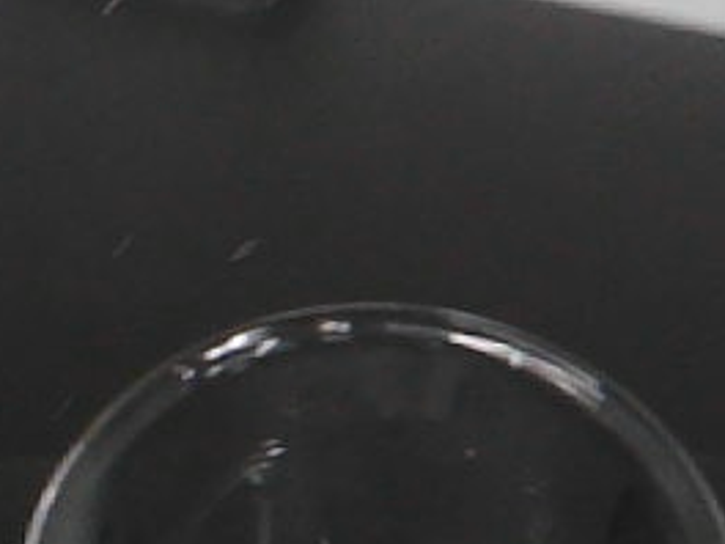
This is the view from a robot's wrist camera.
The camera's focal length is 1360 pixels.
Q1. Pick the farther one: point column 221, row 273 or point column 635, row 179.
A1. point column 635, row 179

Q2. Between point column 190, row 462 and point column 188, row 56, which is nearer the lens?
A2. point column 190, row 462

Q3. Give me the depth of point column 542, row 520.
A3. about 11.8 cm

Q4. point column 517, row 23 or point column 506, row 386 nearer to camera
A4. point column 506, row 386

